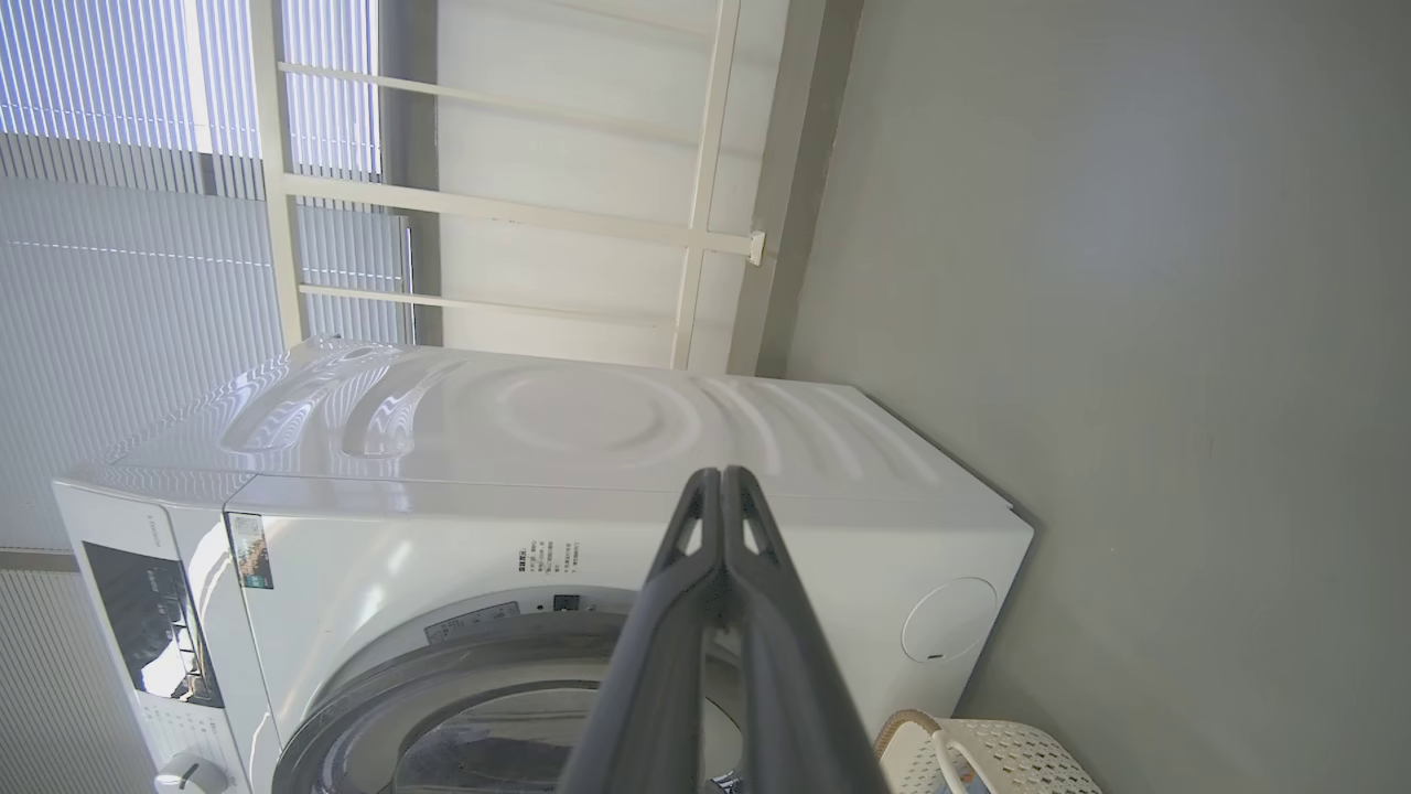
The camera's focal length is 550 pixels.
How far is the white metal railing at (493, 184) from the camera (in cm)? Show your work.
True span ≈ 79.4 cm
Opposite edges: (265, 184), (714, 184)
Apparent span = 714 - 265 = 449 px
Distance = focal length · true span / apparent span = 550 · 79.4 / 449 = 97.3 cm
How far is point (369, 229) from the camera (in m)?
1.02
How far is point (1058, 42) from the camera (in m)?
0.51
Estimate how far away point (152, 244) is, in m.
0.97
